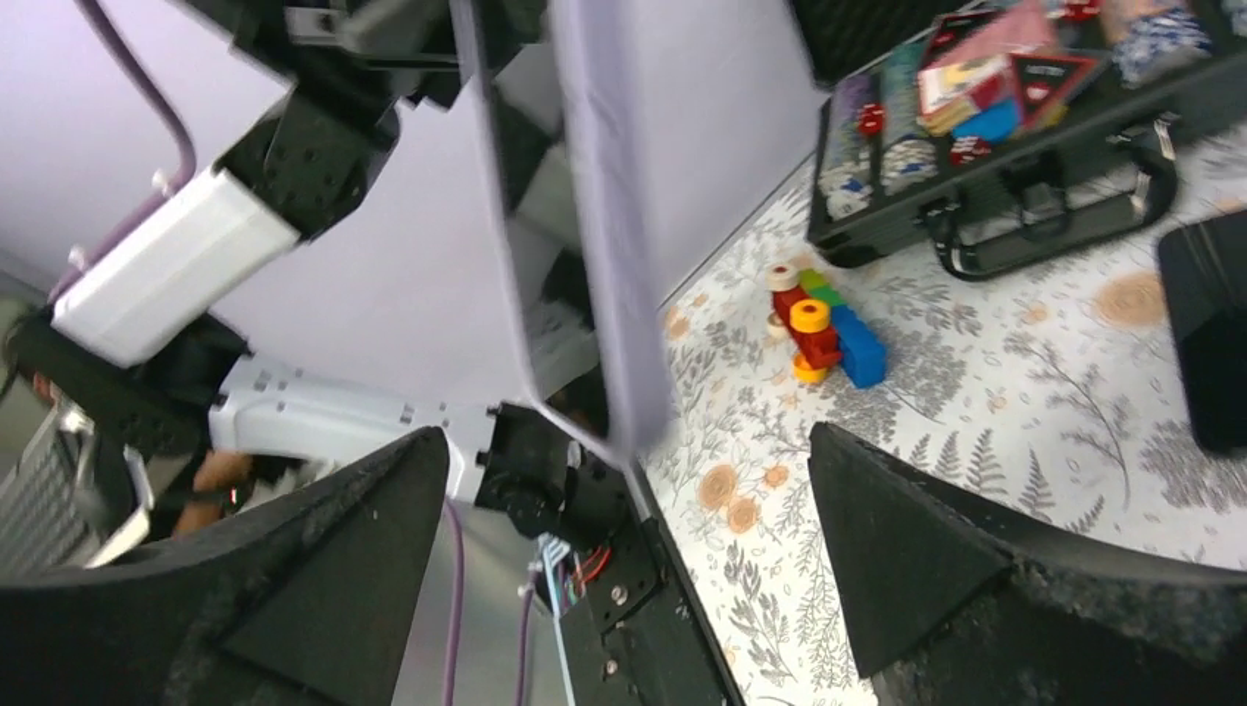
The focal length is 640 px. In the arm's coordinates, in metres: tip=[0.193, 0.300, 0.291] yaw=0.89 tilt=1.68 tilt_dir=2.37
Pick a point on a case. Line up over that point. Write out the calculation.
Case: pixel (1071, 184)
Spot straight below the gripper: (626, 438)
Error right in the image ≈ 0.163 m
Error up in the image ≈ 0.299 m
Image right, in the arm's axes = (cos(yaw), sin(yaw)) = (cos(0.89), sin(0.89)) = (0.629, 0.777)
Image up, in the arm's axes = (-sin(yaw), cos(yaw)) = (-0.777, 0.629)
Move = error right × image right + error up × image up = 0.163 × (0.629, 0.777) + 0.299 × (-0.777, 0.629) = (-0.130, 0.315) m
Target = tip + move = (0.193, 0.300) + (-0.130, 0.315) = (0.063, 0.615) m
Distance to move = √((-0.130)² + 0.315²) = 0.341 m
Lined up before moving (within 0.02 m)? 0.341 ≥ 0.02, so no
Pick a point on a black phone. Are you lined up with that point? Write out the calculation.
Black phone: pixel (1202, 250)
Spot straight below the gripper: (626, 438)
Error right in the image ≈ 0.182 m
Error up in the image ≈ 0.201 m
Image right, in the arm's axes = (cos(yaw), sin(yaw)) = (cos(0.89), sin(0.89)) = (0.629, 0.777)
Image up, in the arm's axes = (-sin(yaw), cos(yaw)) = (-0.777, 0.629)
Move = error right × image right + error up × image up = 0.182 × (0.629, 0.777) + 0.201 × (-0.777, 0.629) = (-0.042, 0.268) m
Target = tip + move = (0.193, 0.300) + (-0.042, 0.268) = (0.151, 0.568) m
Distance to move = √((-0.042)² + 0.268²) = 0.271 m
Lined up (within 0.02 m)? 0.271 ≥ 0.02, so no
